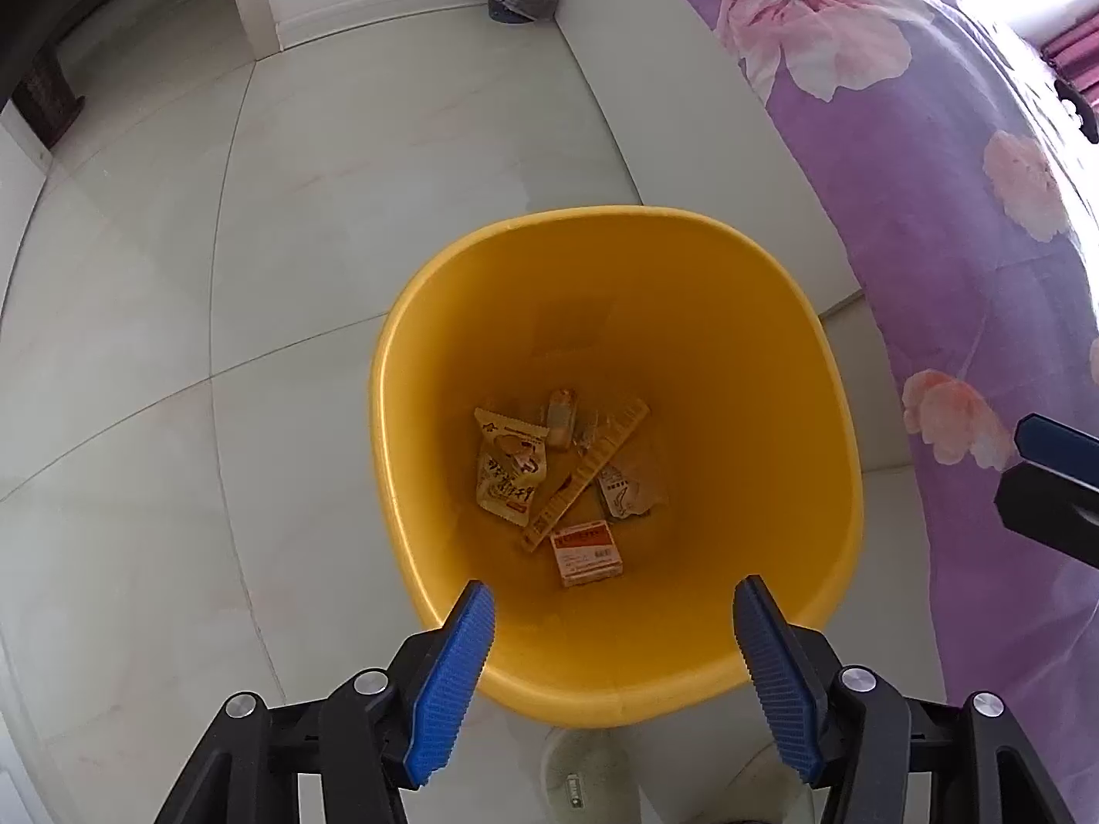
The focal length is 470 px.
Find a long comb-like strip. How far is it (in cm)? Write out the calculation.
Location: (590, 472)
Opposite edges: (522, 544), (641, 400)
Size in pixels = √((641 - 522)² + (544 - 400)²) = 187 px
Real size ≈ 15.8 cm
Depth = focal length × real size / size in pixels = 470 × 15.8 / 187 = 39.7 cm
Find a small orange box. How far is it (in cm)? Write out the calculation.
Location: (590, 554)
Opposite edges: (556, 560), (616, 545)
Size in pixels = √((616 - 556)² + (560 - 545)²) = 62 px
Real size ≈ 5.0 cm
Depth = focal length × real size / size in pixels = 470 × 5.0 / 62 = 37.9 cm
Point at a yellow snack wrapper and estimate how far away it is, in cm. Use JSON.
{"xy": [508, 468], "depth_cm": 36.3}
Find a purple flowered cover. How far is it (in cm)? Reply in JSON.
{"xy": [964, 215], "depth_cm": 18.6}
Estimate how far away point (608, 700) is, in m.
0.174
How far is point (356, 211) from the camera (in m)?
0.529
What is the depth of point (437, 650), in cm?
8.6
